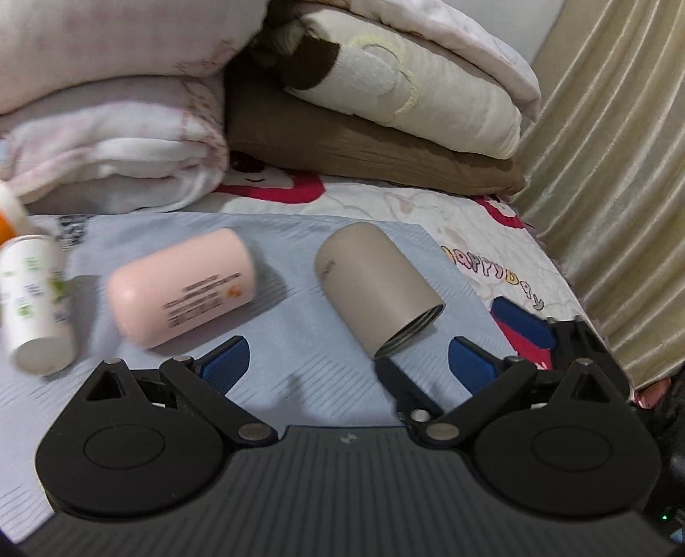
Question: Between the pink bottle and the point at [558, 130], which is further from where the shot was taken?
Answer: Of the point at [558, 130] and the pink bottle, the one with the larger depth is the point at [558, 130].

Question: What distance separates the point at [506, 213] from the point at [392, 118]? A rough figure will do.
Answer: The distance separating the point at [506, 213] and the point at [392, 118] is roughly 401 mm.

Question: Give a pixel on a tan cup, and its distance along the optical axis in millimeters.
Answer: [377, 291], 241 mm

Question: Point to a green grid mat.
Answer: I can't find the green grid mat in this picture.

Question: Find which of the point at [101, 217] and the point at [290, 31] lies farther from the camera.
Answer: Of the pair the point at [101, 217] and the point at [290, 31], the one farther out is the point at [290, 31].

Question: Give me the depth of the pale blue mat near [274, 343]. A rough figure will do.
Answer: Looking through the camera, the pale blue mat near [274, 343] is about 245 mm away.

